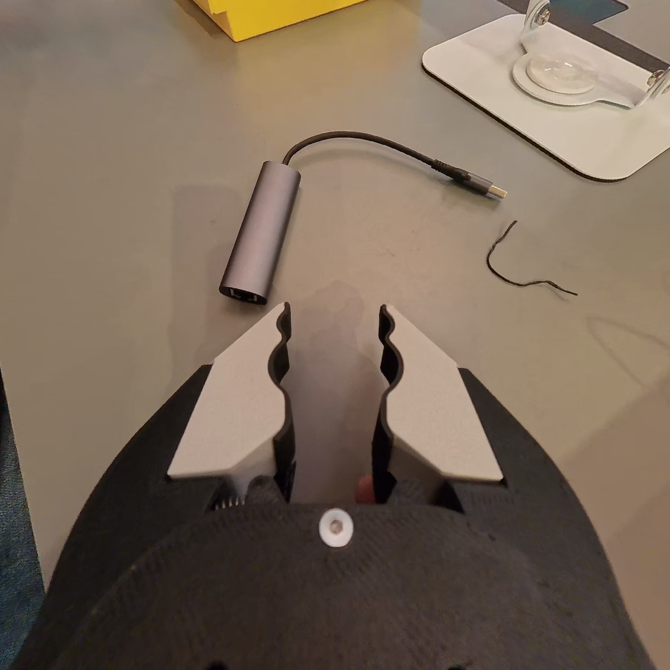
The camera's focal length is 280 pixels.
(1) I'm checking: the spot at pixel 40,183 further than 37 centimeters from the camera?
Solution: No
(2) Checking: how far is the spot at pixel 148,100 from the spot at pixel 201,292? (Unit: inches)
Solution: The vector from the spot at pixel 148,100 to the spot at pixel 201,292 has a length of 8.8 inches.
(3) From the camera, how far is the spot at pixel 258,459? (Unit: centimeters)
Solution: The spot at pixel 258,459 is at a depth of 6.6 centimeters.
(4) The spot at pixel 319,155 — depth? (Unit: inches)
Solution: The distance from the camera to the spot at pixel 319,155 is 9.2 inches.
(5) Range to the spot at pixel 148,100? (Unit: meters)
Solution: The range from the camera to the spot at pixel 148,100 is 0.262 meters.
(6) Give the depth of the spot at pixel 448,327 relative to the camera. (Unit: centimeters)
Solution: From where the picture was taken, the spot at pixel 448,327 is about 17.5 centimeters away.
